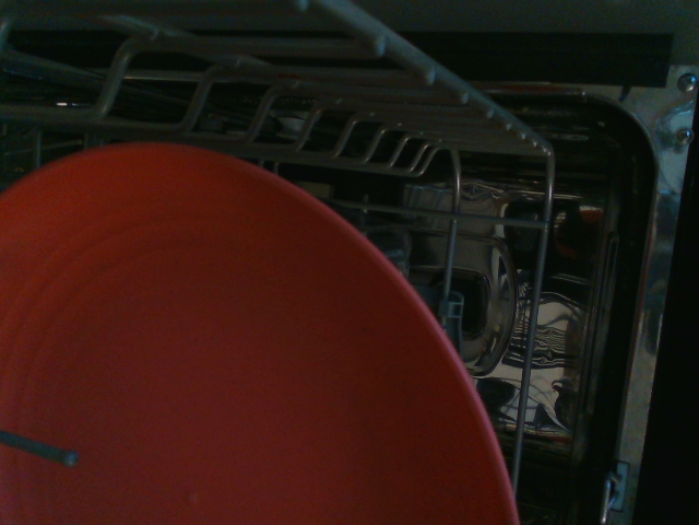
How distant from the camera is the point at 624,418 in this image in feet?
1.162

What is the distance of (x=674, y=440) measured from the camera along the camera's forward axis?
1.151 feet

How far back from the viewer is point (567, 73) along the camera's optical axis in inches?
13.40

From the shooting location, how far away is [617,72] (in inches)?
13.04

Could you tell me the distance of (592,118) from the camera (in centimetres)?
35.7

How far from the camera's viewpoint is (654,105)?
33.6cm

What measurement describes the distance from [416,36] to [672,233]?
0.556 ft

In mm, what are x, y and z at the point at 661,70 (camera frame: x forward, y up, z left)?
(325, 90, -151)

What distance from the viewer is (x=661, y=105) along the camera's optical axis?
33.6 centimetres

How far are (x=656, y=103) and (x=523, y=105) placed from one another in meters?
0.066

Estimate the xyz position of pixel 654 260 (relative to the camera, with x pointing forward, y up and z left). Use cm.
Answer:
(34.5, -0.2, -15.7)

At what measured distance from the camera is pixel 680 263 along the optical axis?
34.5 centimetres

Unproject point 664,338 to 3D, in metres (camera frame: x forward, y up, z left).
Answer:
(0.348, -0.043, -0.163)

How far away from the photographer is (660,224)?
34.4 centimetres

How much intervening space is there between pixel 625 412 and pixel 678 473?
1.60 inches
